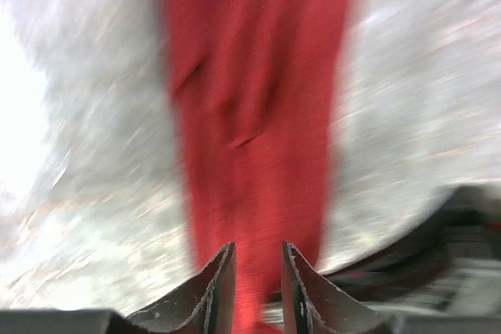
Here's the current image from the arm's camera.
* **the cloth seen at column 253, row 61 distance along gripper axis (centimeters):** 8.5
